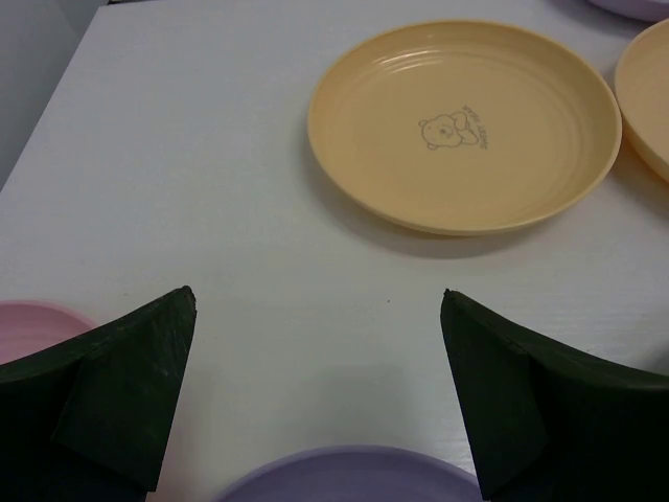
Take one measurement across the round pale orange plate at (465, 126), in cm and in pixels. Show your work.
Actual span ≈ 19.4 cm
Edges: (309, 128), (621, 128)
Span in pixels = 621 - 309 = 312 px
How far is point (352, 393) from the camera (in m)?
0.206
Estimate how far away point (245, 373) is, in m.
0.216
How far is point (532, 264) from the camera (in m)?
0.233
